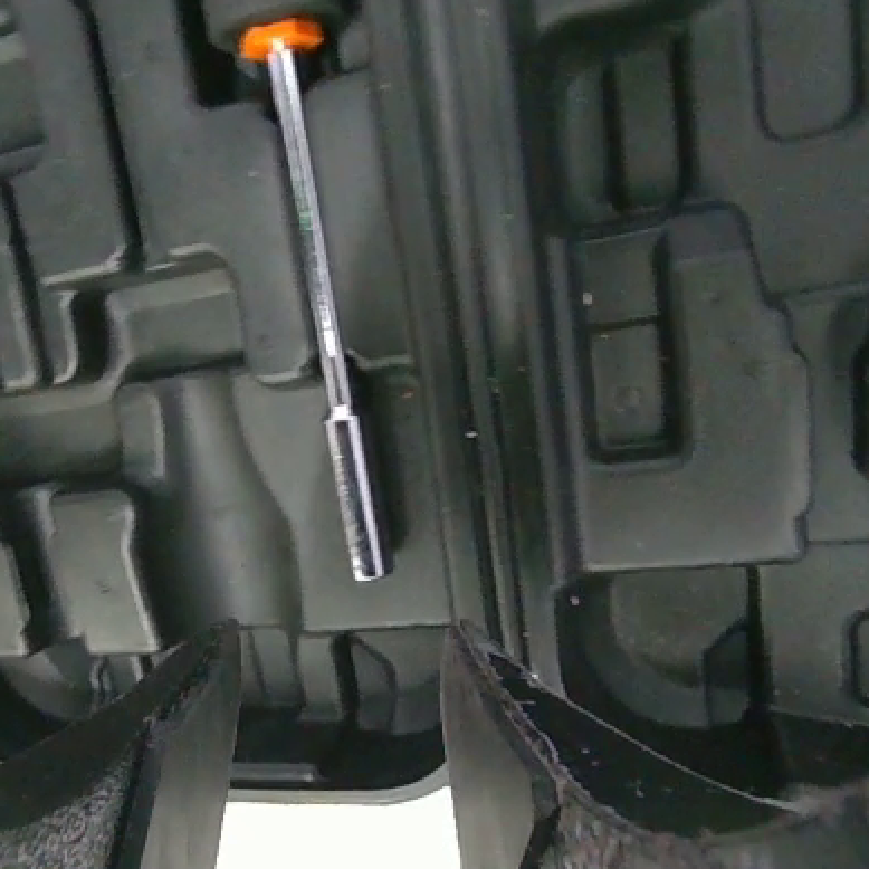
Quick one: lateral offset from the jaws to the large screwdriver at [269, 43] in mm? Roughly 12 mm to the left.
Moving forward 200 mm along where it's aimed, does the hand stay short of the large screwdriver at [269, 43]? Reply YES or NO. NO.
